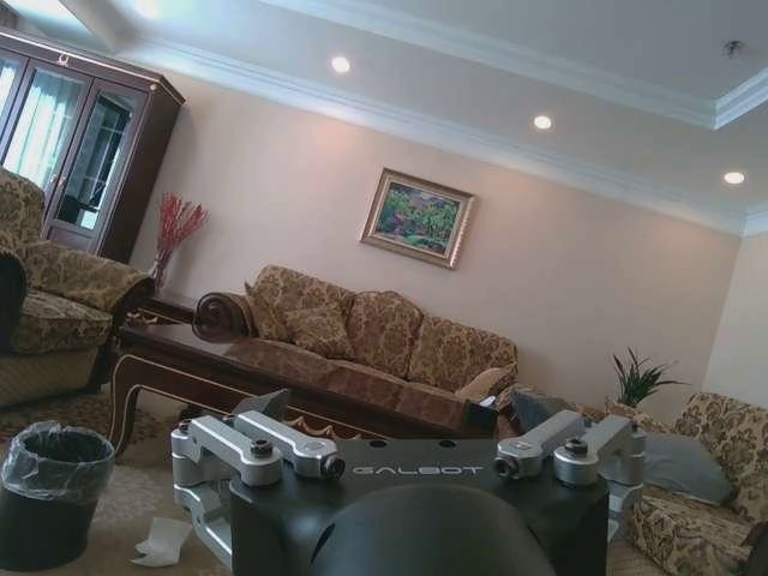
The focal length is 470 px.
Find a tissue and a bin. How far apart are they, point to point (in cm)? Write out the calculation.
Tissue: pixel (161, 540), depth ~ 126.6 cm
Bin: pixel (49, 490), depth ~ 108.2 cm
Difference in the image plane ~ 27.8 cm
Depth difference = 126.6 - 108.2 = 18.4 cm
Distance = sqrt(difference in the image plane**2 + depth difference**2) = sqrt(27.8**2 + 18.4**2) = 33.3 cm
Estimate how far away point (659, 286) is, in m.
3.74
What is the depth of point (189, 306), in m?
3.02
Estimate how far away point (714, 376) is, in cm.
360.1
